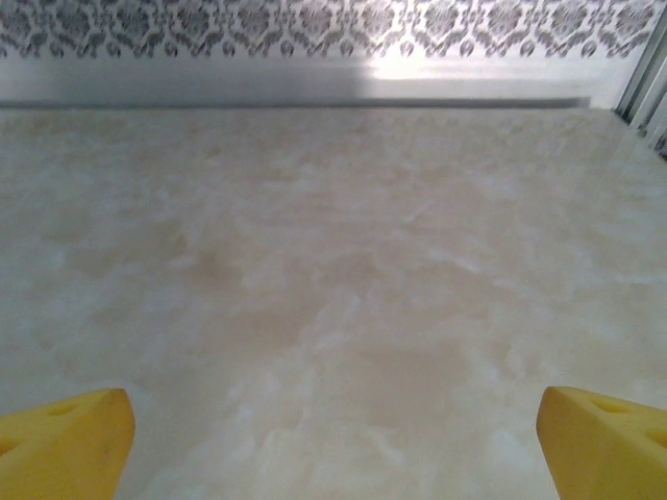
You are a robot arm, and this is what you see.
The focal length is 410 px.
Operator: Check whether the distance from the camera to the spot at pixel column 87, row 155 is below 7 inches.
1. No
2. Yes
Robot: 1
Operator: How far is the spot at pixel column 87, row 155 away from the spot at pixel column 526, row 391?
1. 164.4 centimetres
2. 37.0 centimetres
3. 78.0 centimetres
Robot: 2
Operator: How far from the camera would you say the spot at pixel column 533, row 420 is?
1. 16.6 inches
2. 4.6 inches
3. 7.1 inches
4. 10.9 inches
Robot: 3
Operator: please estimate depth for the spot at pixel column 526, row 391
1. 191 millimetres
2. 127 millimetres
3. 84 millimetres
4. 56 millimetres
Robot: 1
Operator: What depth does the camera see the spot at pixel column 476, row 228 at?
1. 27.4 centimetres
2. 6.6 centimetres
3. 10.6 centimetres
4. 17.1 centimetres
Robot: 1
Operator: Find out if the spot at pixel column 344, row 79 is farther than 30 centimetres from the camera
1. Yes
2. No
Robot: 1
